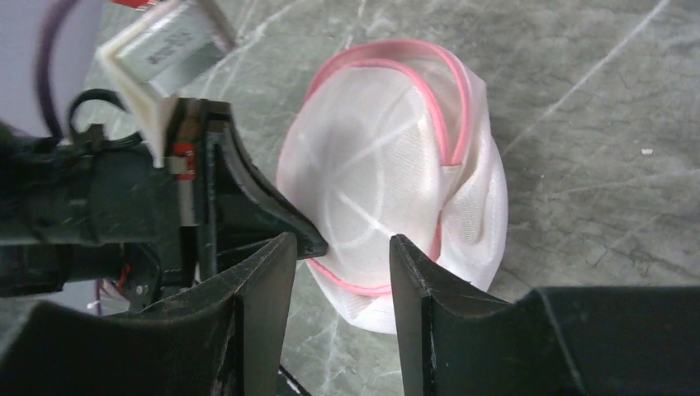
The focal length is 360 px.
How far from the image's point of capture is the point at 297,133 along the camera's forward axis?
254 mm

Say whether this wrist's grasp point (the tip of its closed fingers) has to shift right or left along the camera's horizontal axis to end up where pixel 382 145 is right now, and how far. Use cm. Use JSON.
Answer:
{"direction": "right", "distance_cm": 2.0}

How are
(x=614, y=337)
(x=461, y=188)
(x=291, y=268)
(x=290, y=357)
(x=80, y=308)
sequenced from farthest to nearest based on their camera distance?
(x=80, y=308)
(x=290, y=357)
(x=461, y=188)
(x=291, y=268)
(x=614, y=337)

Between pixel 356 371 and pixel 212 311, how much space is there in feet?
0.73

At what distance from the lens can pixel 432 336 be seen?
6.5 centimetres

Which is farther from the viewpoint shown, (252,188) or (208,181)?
(252,188)

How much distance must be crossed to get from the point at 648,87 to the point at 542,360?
0.681ft

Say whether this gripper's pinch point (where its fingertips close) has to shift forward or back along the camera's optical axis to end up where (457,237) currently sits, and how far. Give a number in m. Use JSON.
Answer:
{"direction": "forward", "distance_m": 0.023}

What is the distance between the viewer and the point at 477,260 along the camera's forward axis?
0.554ft

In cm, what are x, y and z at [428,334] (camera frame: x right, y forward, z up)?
(1.4, 7.0, -2.7)

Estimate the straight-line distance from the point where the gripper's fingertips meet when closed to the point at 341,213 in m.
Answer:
0.07

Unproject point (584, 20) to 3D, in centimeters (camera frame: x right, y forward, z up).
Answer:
(12.6, 19.6, 9.8)

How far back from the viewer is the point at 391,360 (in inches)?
9.76

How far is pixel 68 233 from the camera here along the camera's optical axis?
0.18 metres

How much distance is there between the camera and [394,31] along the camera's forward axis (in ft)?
0.86

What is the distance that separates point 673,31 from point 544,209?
0.347 ft

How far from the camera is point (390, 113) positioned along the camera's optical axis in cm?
18.7

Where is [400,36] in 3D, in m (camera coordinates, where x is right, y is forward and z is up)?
(0.032, 0.259, 0.116)

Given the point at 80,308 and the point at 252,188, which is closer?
the point at 252,188

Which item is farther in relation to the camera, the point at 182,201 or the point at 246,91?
the point at 246,91

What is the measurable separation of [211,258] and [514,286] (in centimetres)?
17.6

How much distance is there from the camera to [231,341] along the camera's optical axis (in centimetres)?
7.3

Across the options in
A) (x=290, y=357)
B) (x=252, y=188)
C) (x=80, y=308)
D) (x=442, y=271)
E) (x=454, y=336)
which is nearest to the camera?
(x=454, y=336)

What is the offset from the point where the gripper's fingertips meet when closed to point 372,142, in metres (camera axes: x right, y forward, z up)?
(0.015, 0.046, 0.048)

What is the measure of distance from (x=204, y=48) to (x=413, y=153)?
102mm

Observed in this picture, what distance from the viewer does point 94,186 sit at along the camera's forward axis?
174 millimetres

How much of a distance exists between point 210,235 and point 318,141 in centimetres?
8.7
